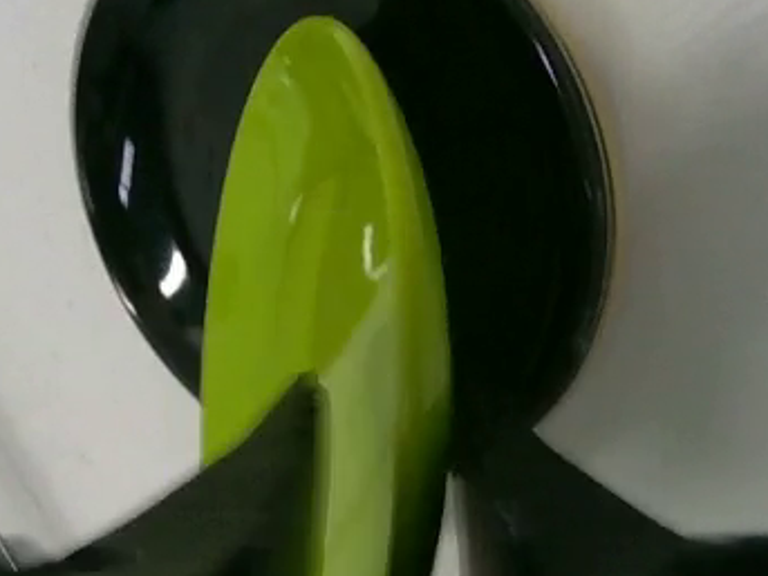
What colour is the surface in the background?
Off-white or light grey
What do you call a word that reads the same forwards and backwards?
It is called a palindrome.
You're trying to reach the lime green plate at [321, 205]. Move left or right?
left
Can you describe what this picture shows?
A gripper holds a shiny green dish-like object on edge above a glossy black plate on a pale surface.
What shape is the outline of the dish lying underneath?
It has a rounded, roughly oval outline as seen here.
